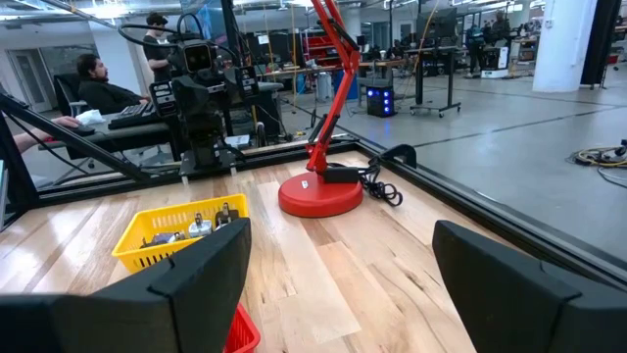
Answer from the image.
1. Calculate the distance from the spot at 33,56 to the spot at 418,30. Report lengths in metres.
4.994
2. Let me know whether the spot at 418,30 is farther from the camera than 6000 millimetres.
No.
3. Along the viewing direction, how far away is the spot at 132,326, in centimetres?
4.9
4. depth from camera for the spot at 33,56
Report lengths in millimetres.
3834
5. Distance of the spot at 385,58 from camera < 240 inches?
Yes.
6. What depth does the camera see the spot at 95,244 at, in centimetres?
48.8
